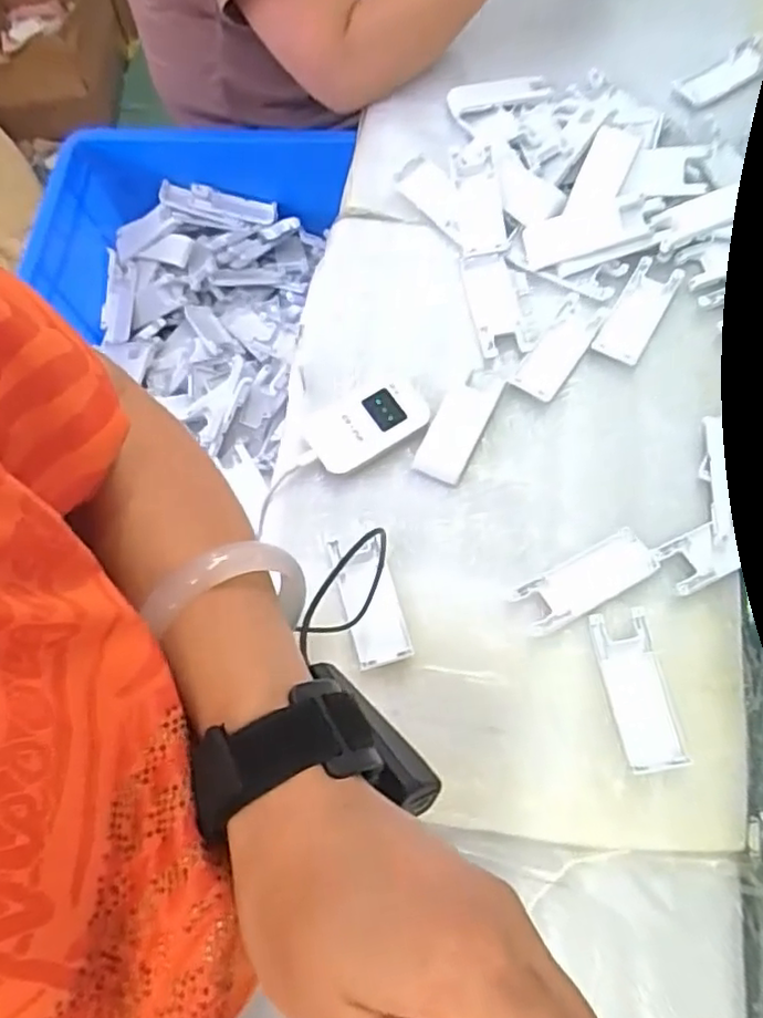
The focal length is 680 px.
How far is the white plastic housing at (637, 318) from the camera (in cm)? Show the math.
Endpoints: (677, 268), (623, 364)
Real span ≈ 9.5 cm
Span in the image = √((677 − 623)² + (364 − 268)²) = 110 px
Distance = focal length × real span ÷ span in the image = 680 × 9.5 ÷ 110 = 58.7 cm
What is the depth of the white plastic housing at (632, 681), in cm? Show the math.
Endpoints: (600, 613), (651, 774)
Real span ≈ 11.5 cm
Span in the image = √((651 − 600)² + (774 − 613)²) = 169 px
Distance = focal length × real span ÷ span in the image = 680 × 11.5 ÷ 169 = 46.3 cm
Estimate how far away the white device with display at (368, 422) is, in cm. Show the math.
Endpoints: (314, 455), (420, 394)
Real span ≈ 10.1 cm
Span in the image = √((420 − 314)² + (455 − 394)²) = 122 px
Distance = focal length × real span ÷ span in the image = 680 × 10.1 ÷ 122 = 56.3 cm
